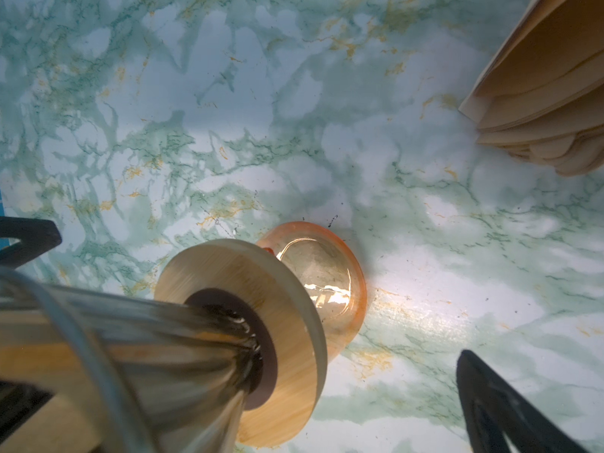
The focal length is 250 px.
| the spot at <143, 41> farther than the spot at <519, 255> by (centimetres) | 12 |
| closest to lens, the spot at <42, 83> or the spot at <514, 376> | spot at <514, 376> |
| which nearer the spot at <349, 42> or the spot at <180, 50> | spot at <349, 42> |
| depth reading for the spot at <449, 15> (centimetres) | 14 |
